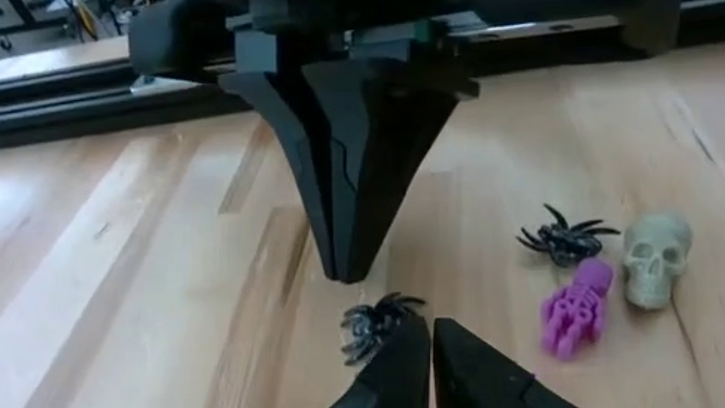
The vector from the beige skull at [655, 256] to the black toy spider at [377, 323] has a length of 3.5 inches.
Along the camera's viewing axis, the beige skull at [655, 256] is 5.7 inches out.
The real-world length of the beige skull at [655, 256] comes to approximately 1.2 inches.
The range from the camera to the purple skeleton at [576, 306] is 5.7 inches.
